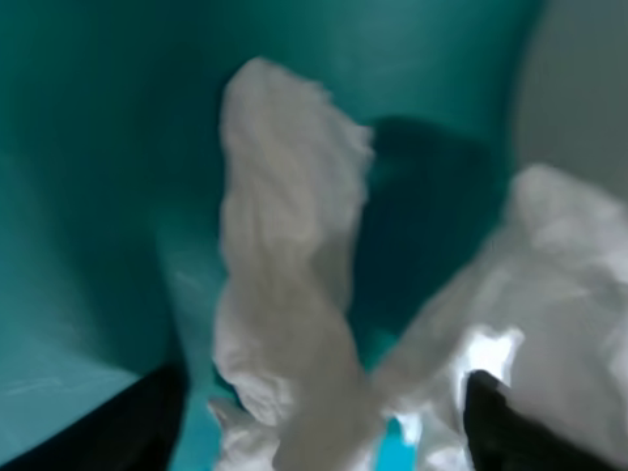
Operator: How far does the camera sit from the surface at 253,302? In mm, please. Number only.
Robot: 83
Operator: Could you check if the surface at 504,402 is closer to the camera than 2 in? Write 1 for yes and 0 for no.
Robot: 0
